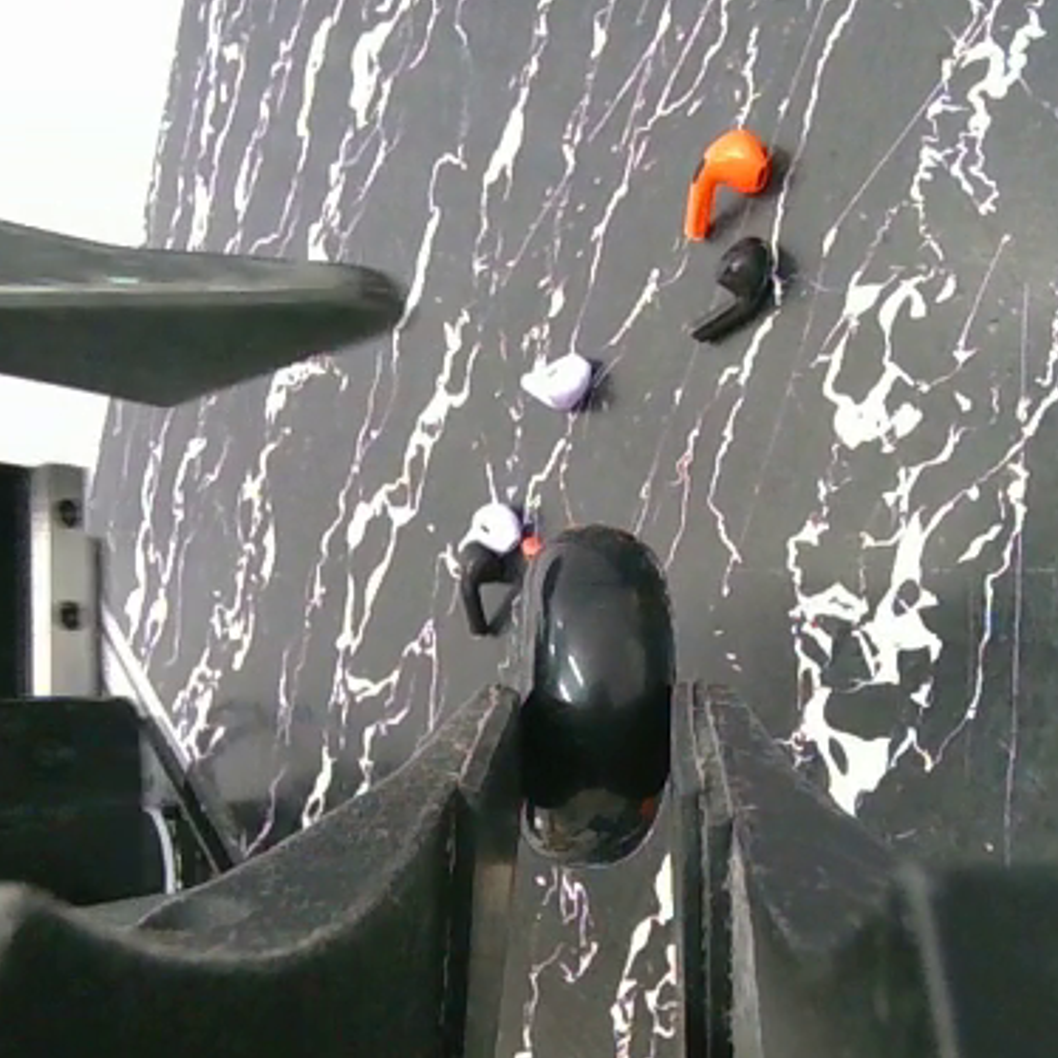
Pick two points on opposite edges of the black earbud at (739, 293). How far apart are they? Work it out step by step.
True span ≈ 2.8 cm
Endpoints: (721, 337), (762, 241)
Span in pixels = √((762 − 721)² + (337 − 241)²) = 104 px
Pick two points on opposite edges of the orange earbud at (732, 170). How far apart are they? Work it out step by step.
True span ≈ 2.6 cm
Endpoints: (688, 208), (762, 146)
Span in pixels = √((762 − 688)² + (208 − 146)²) = 97 px
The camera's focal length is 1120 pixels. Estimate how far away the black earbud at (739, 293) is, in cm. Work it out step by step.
Distance = focal length × true span ÷ span in pixels = 1120 × 2.8 ÷ 104 = 30.2 cm
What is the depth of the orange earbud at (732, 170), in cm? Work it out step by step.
Distance = focal length × true span ÷ span in pixels = 1120 × 2.6 ÷ 97 = 30.0 cm
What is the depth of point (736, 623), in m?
0.30
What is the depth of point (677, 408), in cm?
31.8
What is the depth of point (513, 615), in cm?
37.1
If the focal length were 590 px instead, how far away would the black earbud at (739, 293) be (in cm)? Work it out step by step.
Distance = focal length × true span ÷ span in pixels = 590 × 2.8 ÷ 104 = 15.9 cm
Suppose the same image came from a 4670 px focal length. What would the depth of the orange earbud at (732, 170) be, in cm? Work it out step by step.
Distance = focal length × true span ÷ span in pixels = 4670 × 2.6 ÷ 97 = 125.2 cm
